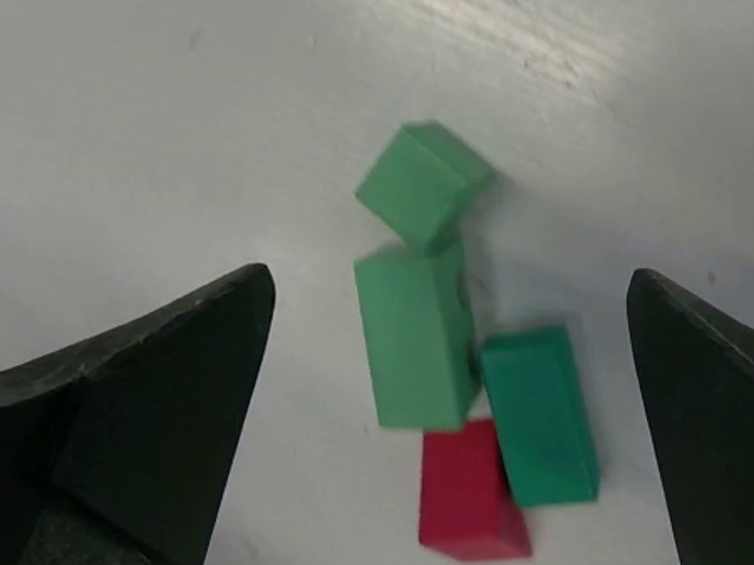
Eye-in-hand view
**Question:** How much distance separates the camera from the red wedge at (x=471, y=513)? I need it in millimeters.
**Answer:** Roughly 223 mm.

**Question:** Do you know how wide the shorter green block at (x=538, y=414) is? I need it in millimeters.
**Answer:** It measures about 31 mm.

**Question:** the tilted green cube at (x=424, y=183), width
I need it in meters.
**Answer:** About 0.030 m.

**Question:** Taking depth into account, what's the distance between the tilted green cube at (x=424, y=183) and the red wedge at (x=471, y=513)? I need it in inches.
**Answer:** Somewhere around 4.5 in.

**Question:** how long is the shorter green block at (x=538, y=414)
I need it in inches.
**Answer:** 2.4 in or so.

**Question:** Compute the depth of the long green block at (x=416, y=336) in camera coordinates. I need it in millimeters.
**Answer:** I'd say 212 mm.

